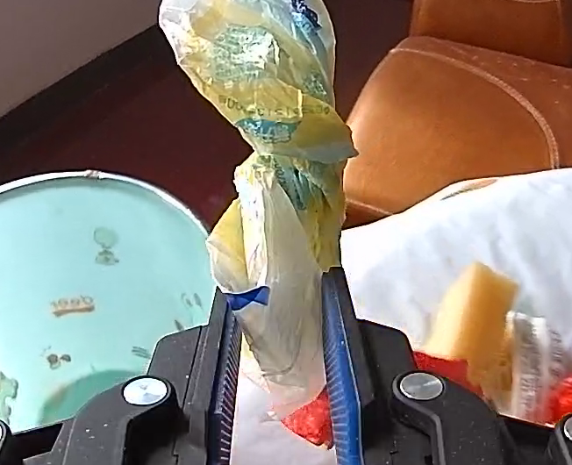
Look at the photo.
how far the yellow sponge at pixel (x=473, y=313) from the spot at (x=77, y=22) about 1.483 m
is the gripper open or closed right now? it's closed around a crumpled plastic bag.
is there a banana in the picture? no, there's no banana in view.
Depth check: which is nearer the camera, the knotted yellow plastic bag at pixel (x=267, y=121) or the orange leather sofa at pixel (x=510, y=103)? the knotted yellow plastic bag
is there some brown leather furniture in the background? yes, there's a brown leather seat at the top right.
